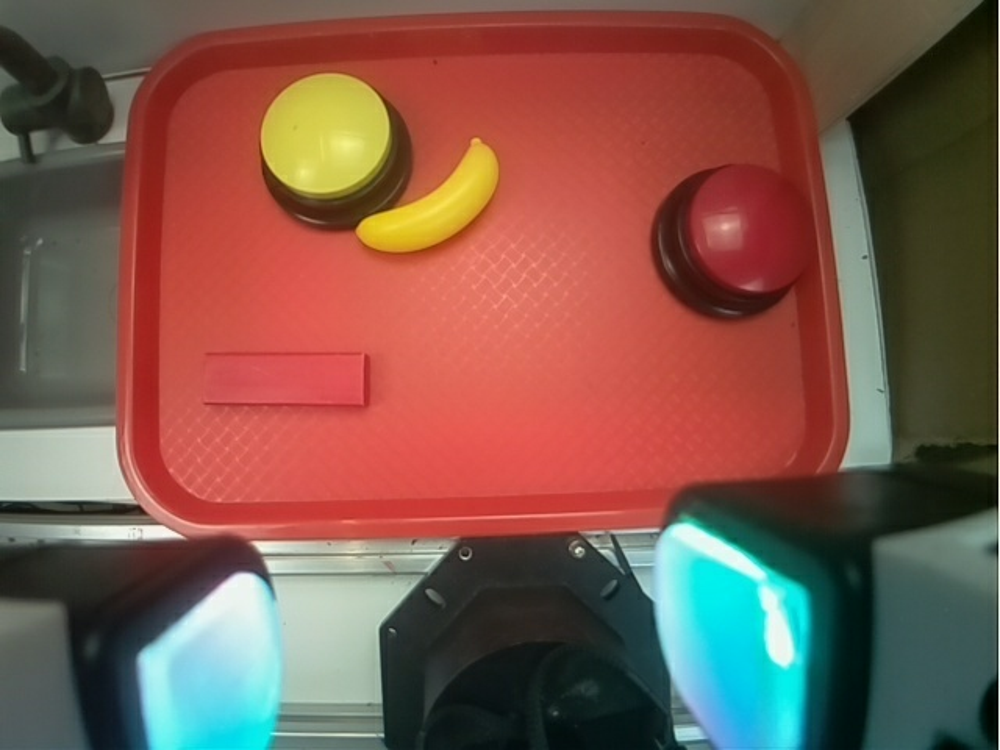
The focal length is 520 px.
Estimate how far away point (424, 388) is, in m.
0.292
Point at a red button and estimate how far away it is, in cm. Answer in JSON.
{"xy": [735, 238], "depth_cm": 27.2}
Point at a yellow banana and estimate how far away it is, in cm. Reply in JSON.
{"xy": [435, 202], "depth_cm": 28.7}
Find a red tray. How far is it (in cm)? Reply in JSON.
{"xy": [514, 455], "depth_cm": 29.1}
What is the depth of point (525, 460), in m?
0.291
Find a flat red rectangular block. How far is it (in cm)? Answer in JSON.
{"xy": [288, 378], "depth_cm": 28.2}
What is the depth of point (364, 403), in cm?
28.4
